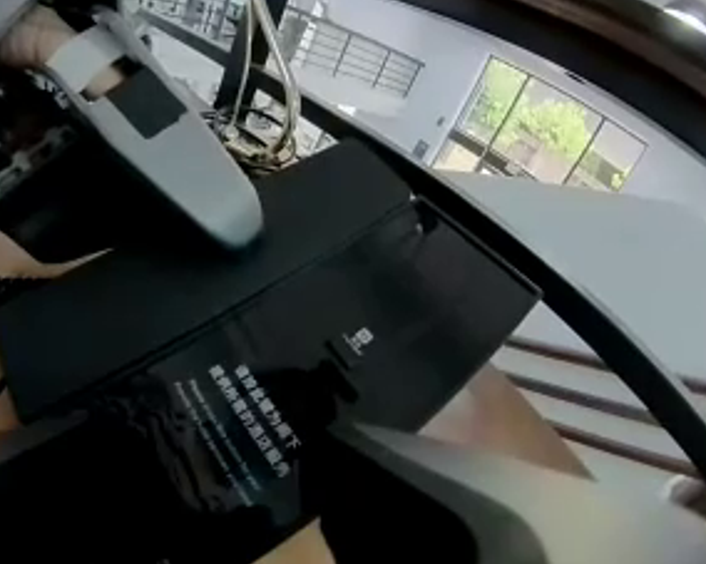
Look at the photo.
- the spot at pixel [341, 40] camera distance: 6.091m
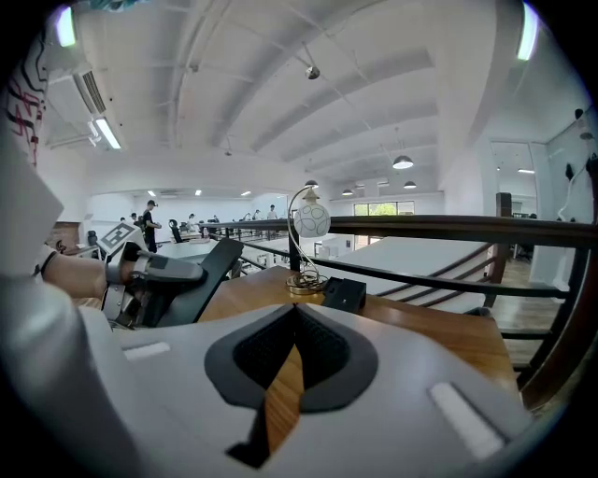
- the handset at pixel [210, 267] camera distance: 0.192m
